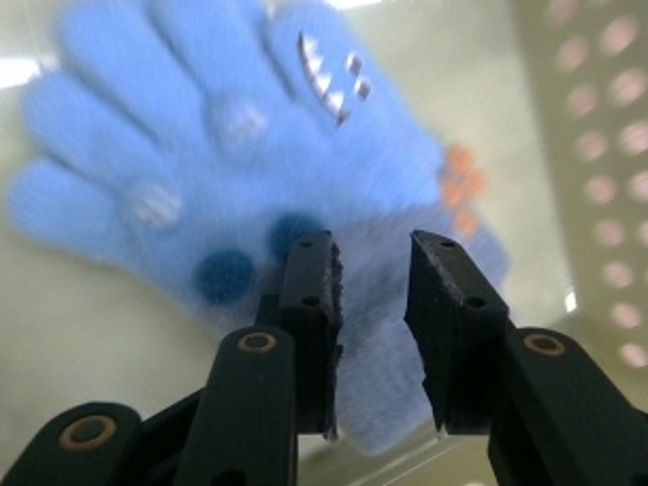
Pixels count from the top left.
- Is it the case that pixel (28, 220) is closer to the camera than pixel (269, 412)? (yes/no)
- no
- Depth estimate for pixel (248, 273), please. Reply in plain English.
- Pixel (248, 273) sits about 9.9 centimeters away.
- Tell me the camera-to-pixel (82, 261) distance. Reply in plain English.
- It's about 12.7 centimeters away.
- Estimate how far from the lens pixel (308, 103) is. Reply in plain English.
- 10.2 centimeters, roughly.
